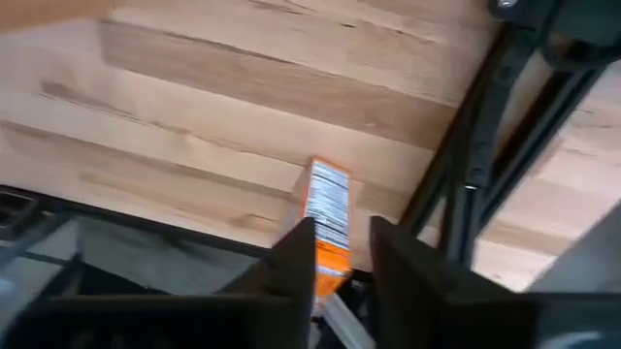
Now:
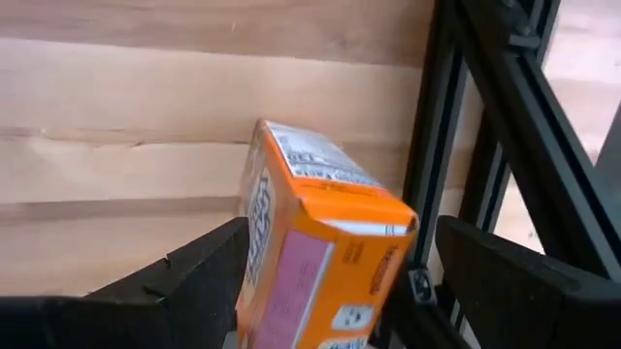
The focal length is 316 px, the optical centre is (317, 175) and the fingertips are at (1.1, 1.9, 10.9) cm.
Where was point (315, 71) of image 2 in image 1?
[357, 137]
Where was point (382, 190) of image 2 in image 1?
[343, 249]
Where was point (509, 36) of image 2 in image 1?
[466, 178]
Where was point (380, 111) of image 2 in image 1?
[395, 170]
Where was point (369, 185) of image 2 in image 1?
[337, 244]
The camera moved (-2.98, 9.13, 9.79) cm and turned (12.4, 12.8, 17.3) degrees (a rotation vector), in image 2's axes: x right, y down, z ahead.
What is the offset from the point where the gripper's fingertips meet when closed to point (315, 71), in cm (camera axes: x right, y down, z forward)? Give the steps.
Match in image 1: (357, 137)
Lens distortion: small
Without the rotation = (357, 137) rotated by (-12.4, -12.8, -17.3) degrees = (284, 205)
Disparity in y = 205 − 71 = 134 px
Pixels from centre = 205 − 175 = 30 px
Depth = (focal length × move down − pixels from centre × move ahead) ÷ disparity = (316 × 9.13 − 30 × 9.79) ÷ 134 = (2885.08 − 293.7) ÷ 134 = 2591.38 ÷ 134 = 19.3 cm
Right of the camera = (x − centre x) × depth ÷ focal length = (315 − 317) × 19.3 ÷ 316 = -0.1 cm
Down from the camera = (y − centre y) × depth ÷ focal length = (71 − 175) × 19.3 ÷ 316 = -6.4 cm
Offset = (right, down, depth) − fingertips = (-0.1, -6.4, 19.3) − (1.1, 1.9, 10.9) = (-1.2, -8.3, 8.4) cm
Between the fingers? no
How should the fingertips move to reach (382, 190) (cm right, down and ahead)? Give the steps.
Match in image 1: (343, 249)
Lens distortion: small
Without the rotation = (343, 249) rotated by (-12.4, -12.8, -17.3) degrees = (306, 324)
Disparity in y = 324 − 190 = 134 px
Pixels from centre = 324 − 175 = 149 px
Depth = (focal length × move down − pixels from centre × move ahead) ÷ disparity = (316 × 9.13 − 149 × 9.79) ÷ 134 = (2885.08 − 1458.71) ÷ 134 = 1426.37 ÷ 134 = 10.6 cm
Right of the camera = (x − centre x) × depth ÷ focal length = (382 − 317) × 10.6 ÷ 316 = 2.2 cm
Down from the camera = (y − centre y) × depth ÷ focal length = (190 − 175) × 10.6 ÷ 316 = 0.5 cm
Offset = (right, down, depth) − fingertips = (2.2, 0.5, 10.6) − (1.1, 1.9, 10.9) = (1.1, -1.4, -0.3) cm
Between the fingers? maybe
